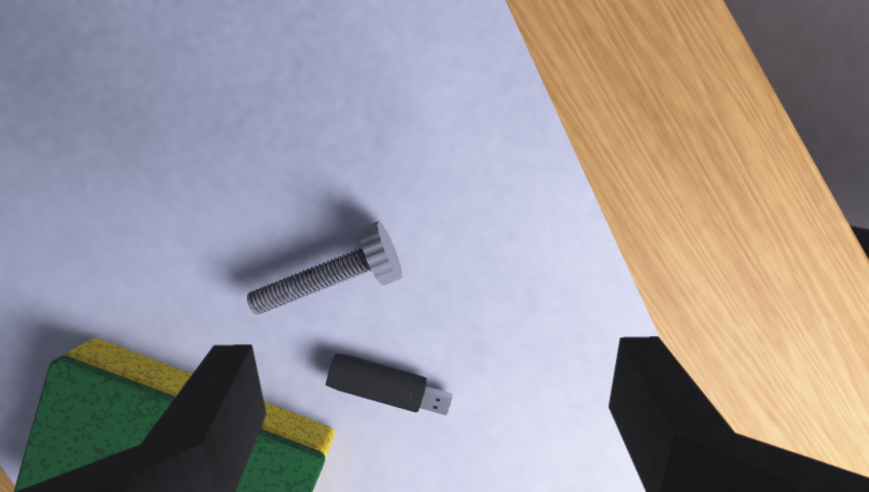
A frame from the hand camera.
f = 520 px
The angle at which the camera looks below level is 79 deg.
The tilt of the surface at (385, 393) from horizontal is 1 deg.
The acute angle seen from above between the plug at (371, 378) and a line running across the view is 17 deg.
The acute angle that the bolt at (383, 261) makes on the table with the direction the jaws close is 21 deg.
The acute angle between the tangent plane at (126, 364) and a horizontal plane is 90 deg.
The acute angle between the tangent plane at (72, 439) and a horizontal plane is 0 deg.
